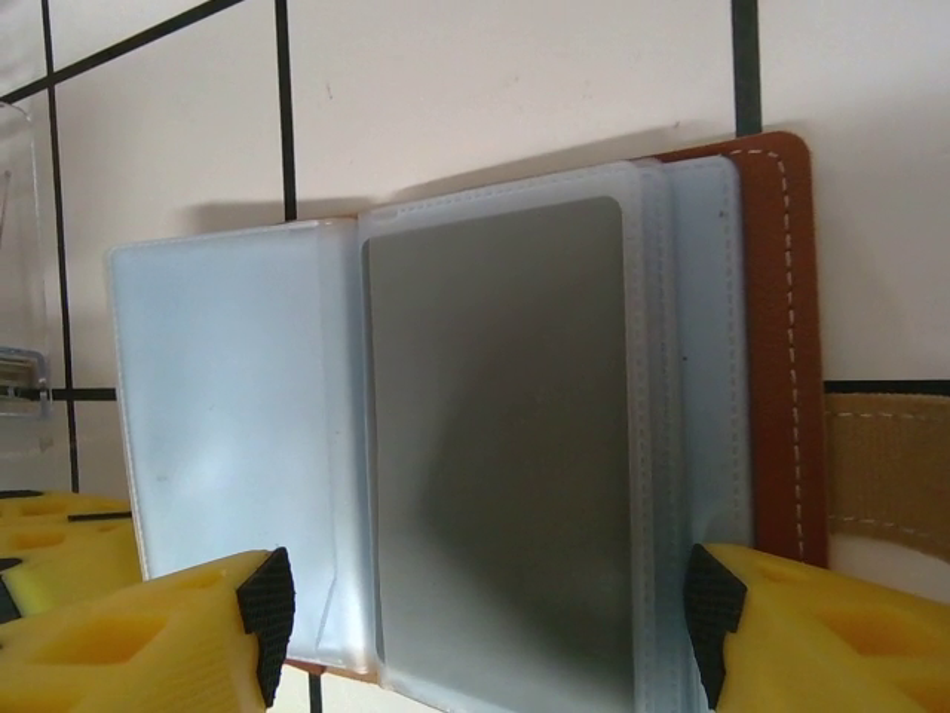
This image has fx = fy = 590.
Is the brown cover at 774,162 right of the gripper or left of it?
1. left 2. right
2
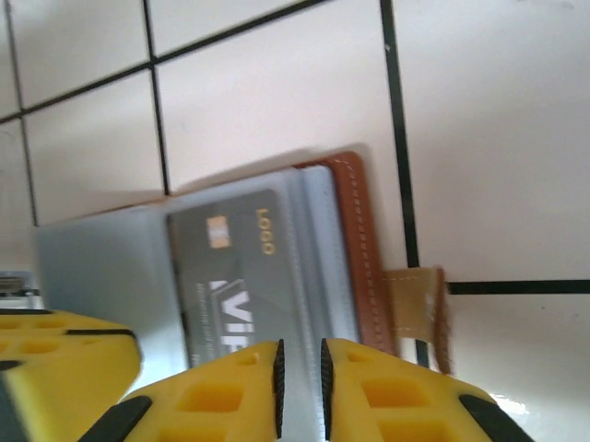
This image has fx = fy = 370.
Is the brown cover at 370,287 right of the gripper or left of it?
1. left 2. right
2
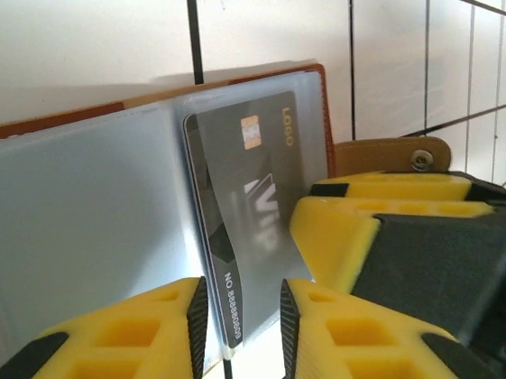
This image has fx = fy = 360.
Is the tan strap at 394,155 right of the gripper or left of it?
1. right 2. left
1
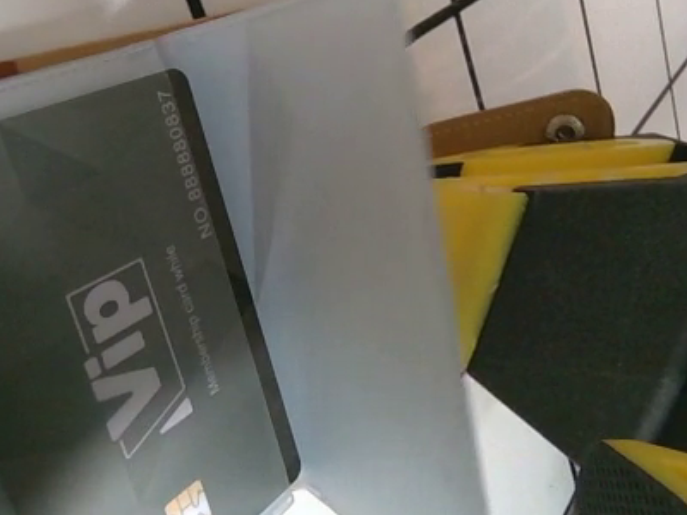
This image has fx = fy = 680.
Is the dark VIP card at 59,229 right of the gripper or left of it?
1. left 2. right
1
